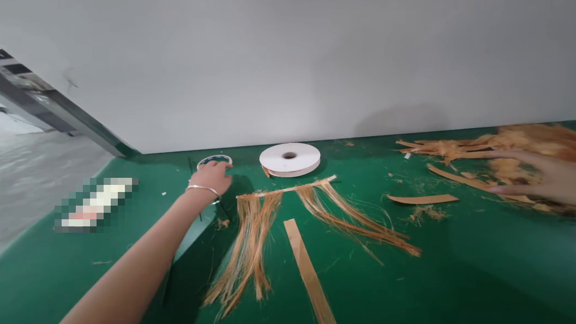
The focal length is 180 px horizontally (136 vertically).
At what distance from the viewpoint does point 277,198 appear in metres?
0.351

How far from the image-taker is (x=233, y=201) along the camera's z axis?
0.346 m

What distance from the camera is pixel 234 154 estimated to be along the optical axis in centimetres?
50.5

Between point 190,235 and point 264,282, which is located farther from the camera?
point 190,235

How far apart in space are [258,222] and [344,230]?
148 millimetres

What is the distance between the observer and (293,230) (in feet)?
0.942

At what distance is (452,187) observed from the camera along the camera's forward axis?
342 mm

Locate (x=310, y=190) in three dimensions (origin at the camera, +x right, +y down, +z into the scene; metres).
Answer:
(0.046, 0.078, 0.361)

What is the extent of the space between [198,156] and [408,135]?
0.598 metres

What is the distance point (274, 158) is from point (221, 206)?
0.610ft

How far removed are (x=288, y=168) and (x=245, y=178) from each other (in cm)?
10.7

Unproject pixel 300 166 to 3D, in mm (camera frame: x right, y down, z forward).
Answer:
(30, 14, 415)

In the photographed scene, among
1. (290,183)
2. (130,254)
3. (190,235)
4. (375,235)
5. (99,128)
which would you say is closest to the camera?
(130,254)

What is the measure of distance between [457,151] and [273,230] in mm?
469

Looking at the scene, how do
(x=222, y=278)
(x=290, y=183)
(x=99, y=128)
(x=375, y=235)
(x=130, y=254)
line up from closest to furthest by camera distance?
(x=130, y=254), (x=222, y=278), (x=375, y=235), (x=290, y=183), (x=99, y=128)

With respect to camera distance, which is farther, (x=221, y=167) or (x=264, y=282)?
(x=221, y=167)

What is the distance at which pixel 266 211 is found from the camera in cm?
32.5

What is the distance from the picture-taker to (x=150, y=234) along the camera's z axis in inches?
8.55

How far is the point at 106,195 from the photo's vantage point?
378 millimetres

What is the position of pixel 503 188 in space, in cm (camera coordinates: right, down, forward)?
(31.7, 5.2, 26.2)

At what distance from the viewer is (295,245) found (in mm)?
262

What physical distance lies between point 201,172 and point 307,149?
25.7cm

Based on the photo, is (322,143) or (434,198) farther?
(322,143)
